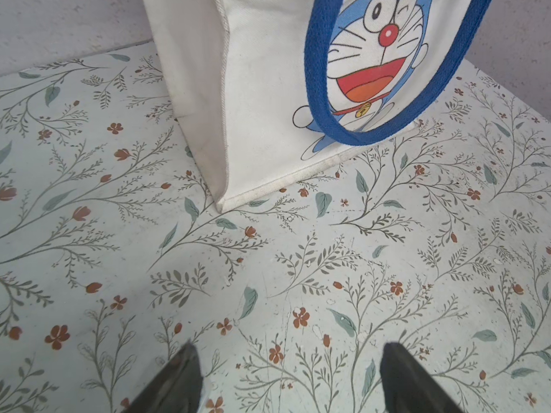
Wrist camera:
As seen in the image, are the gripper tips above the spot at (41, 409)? Yes.
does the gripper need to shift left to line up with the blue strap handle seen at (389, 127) no
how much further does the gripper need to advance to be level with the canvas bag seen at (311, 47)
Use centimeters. That'd be 13.2 centimeters.
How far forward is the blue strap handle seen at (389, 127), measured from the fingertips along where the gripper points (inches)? About 8.7 inches, forward only.
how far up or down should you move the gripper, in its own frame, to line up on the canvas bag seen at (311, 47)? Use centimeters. Move 8.7 centimeters up.
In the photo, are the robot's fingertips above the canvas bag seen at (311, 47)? No.
